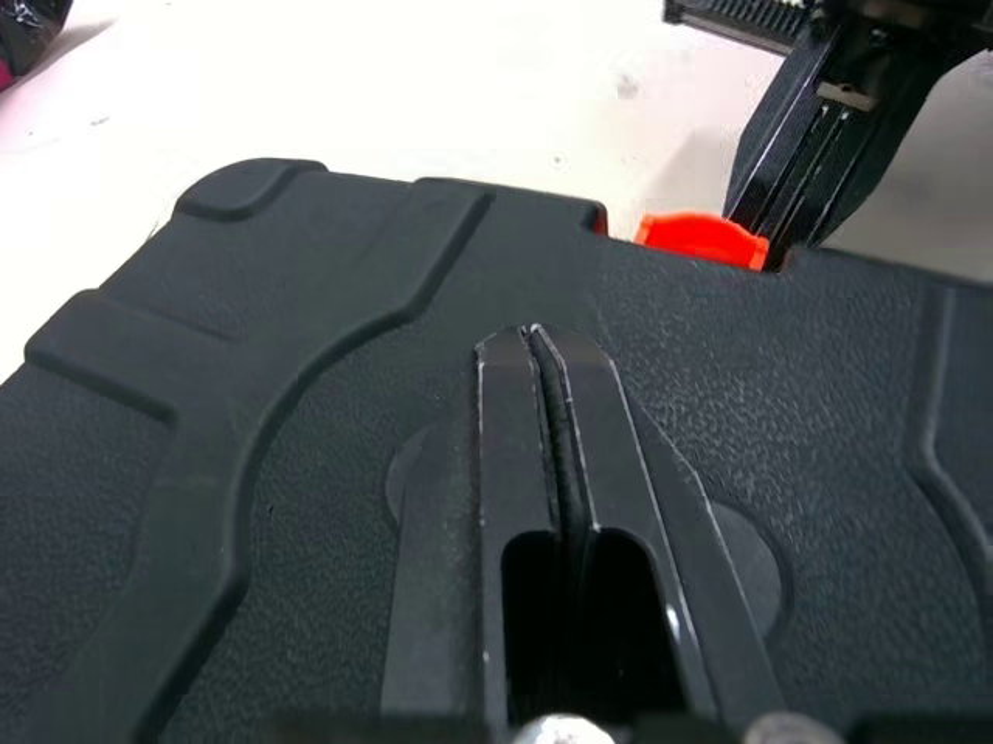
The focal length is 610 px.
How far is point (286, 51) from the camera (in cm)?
35.6
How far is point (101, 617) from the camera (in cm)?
9.2
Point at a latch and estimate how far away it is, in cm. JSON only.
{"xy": [702, 242], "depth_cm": 13.4}
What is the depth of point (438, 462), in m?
0.07
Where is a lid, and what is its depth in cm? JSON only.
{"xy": [311, 389], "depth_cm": 11.2}
